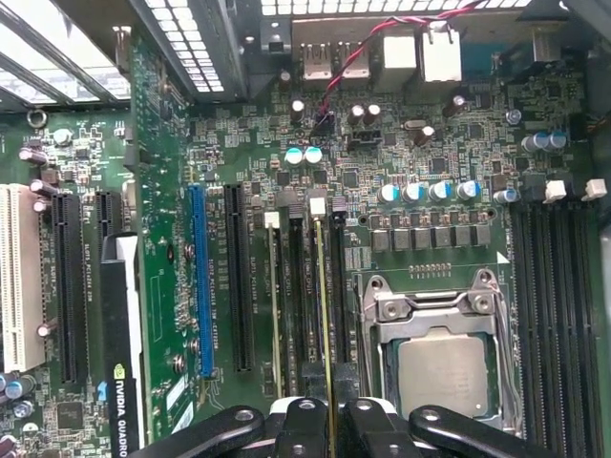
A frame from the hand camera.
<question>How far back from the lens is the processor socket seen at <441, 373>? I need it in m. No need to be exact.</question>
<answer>0.18m</answer>
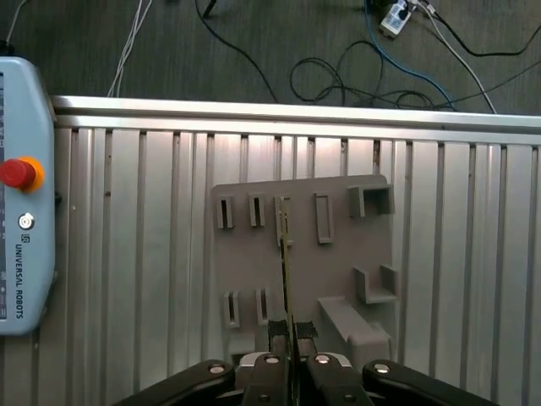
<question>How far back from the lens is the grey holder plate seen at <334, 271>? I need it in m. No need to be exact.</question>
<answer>0.39m</answer>
